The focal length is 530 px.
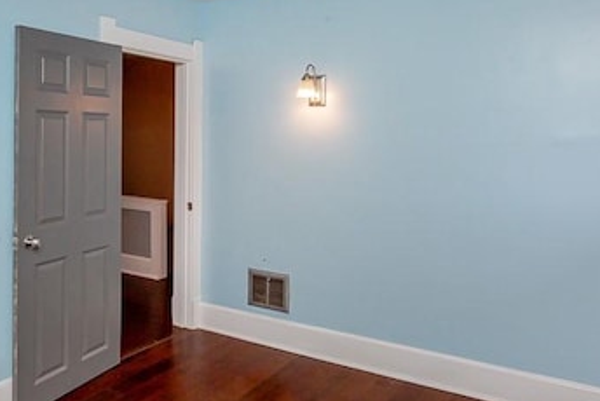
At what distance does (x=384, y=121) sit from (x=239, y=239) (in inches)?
55.6

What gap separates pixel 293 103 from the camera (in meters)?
3.73

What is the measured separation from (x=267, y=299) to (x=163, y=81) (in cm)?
289

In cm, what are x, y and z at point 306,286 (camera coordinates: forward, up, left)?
(383, -59, -2)

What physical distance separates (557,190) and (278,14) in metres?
2.08

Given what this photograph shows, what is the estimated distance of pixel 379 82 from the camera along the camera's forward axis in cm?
346

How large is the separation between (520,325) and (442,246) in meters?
0.56

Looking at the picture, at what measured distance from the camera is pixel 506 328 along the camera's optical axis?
10.8 ft

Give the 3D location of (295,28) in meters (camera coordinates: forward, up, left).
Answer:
(3.68, 1.23, 0.04)

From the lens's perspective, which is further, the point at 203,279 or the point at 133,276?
the point at 133,276

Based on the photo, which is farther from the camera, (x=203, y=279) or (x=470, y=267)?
(x=203, y=279)

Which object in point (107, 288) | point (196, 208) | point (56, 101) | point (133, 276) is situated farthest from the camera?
point (133, 276)

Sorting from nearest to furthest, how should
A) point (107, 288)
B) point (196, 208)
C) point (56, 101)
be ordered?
point (56, 101) → point (107, 288) → point (196, 208)

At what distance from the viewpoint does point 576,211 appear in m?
3.07

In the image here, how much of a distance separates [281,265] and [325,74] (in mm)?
1401

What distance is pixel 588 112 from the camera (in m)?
3.00

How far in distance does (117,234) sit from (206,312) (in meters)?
1.17

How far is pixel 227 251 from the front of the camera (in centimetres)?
411

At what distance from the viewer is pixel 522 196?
3186 millimetres

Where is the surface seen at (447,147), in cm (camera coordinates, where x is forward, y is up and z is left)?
(333, 34, -86)

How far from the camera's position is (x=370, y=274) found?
3.62 m

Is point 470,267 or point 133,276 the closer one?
point 470,267

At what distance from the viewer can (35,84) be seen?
2.58m
